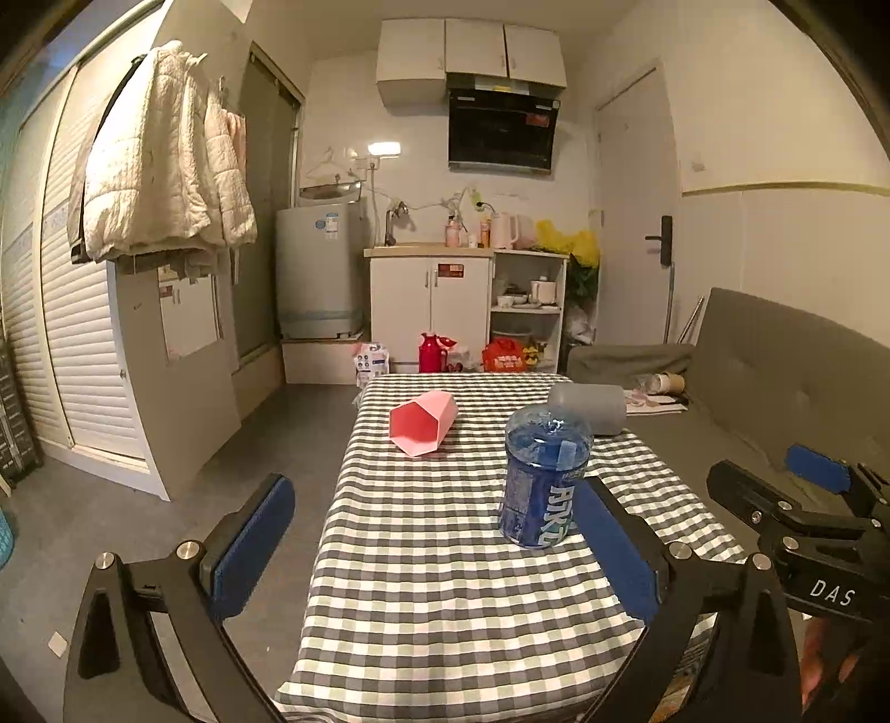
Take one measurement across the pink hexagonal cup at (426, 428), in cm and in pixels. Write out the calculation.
Real size ≈ 7.0 cm
Endpoints: (412, 398), (436, 450)
Size in the image = √((436 - 412)² + (450 - 398)²) = 57 px
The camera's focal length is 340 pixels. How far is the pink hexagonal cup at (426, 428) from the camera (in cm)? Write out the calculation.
Depth = focal length × real size / size in the image = 340 × 7.0 / 57 = 41.8 cm
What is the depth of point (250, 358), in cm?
165.2
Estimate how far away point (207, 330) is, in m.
1.204
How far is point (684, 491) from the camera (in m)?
0.303
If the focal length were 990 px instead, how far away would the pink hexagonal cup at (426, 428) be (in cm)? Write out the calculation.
Depth = focal length × real size / size in the image = 990 × 7.0 / 57 = 121.6 cm
